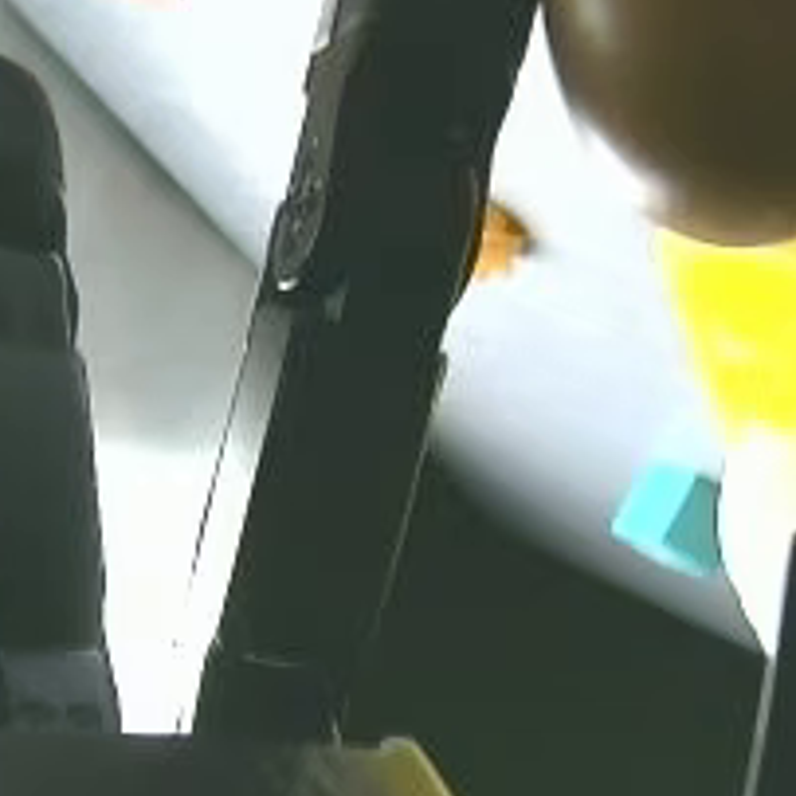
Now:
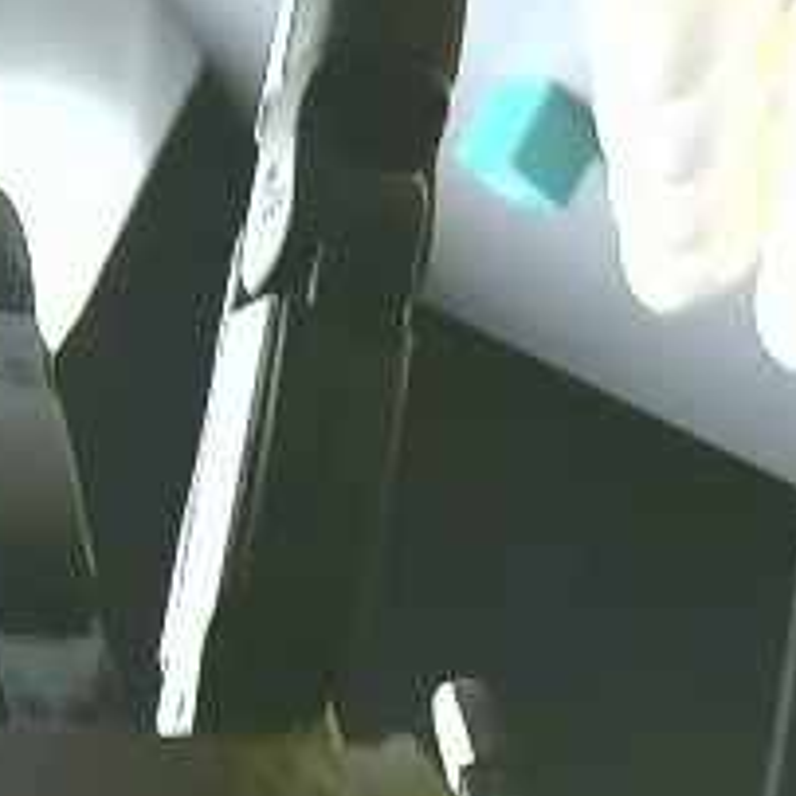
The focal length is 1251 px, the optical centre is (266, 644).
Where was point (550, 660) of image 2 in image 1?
out of view
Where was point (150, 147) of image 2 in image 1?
hidden
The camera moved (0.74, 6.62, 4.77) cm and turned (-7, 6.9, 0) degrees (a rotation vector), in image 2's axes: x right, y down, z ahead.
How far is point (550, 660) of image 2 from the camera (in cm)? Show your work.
Match in image 1: out of view, so can't triangulate
Depth by eye ≈ 71.0 cm
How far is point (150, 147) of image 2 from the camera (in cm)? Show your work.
Match in image 1: hidden, so can't triangulate
Depth by eye ≈ 60.3 cm
